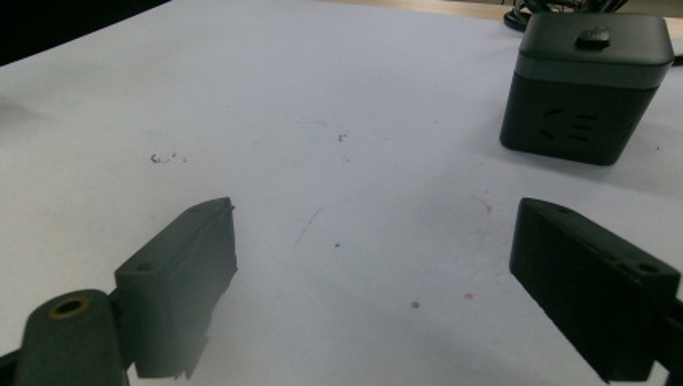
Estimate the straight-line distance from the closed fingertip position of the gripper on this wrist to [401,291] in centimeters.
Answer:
5.2

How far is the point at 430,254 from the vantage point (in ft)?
0.516

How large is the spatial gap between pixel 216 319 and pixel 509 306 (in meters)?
0.120

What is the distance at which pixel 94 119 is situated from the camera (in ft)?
0.971

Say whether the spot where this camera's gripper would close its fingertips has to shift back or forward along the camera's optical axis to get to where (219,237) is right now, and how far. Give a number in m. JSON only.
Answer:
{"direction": "back", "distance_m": 0.027}

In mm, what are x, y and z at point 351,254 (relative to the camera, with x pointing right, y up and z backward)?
(5, -29, -163)

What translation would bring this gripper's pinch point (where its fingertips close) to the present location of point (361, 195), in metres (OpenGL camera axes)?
(0.002, 0.005, -0.078)

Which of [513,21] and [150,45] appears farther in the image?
[150,45]

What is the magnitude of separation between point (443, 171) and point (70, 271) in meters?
0.204

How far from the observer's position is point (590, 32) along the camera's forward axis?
16.4 cm

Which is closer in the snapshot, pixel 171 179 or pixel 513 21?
pixel 171 179

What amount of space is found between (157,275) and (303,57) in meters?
0.306

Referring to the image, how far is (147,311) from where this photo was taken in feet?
0.207

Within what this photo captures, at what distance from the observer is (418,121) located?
234 mm

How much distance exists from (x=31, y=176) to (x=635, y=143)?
38.6 cm

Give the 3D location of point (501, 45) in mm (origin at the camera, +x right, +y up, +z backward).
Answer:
(137, 125, -297)

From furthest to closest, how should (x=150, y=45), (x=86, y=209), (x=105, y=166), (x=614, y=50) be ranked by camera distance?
(x=150, y=45), (x=105, y=166), (x=86, y=209), (x=614, y=50)

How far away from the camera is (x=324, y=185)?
0.656ft

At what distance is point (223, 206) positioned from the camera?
3.53 inches

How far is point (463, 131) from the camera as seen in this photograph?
0.220 metres

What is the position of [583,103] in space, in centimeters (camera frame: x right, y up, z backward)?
(11.6, 4.3, -16.6)

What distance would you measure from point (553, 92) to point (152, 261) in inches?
7.24

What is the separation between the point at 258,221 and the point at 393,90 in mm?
148

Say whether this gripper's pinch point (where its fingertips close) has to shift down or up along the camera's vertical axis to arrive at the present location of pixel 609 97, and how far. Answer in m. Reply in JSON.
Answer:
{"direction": "up", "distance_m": 0.050}

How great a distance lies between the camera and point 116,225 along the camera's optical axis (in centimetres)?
19.8

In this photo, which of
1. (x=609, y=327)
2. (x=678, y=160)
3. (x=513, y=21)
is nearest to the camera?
(x=609, y=327)

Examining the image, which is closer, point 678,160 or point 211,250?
point 211,250
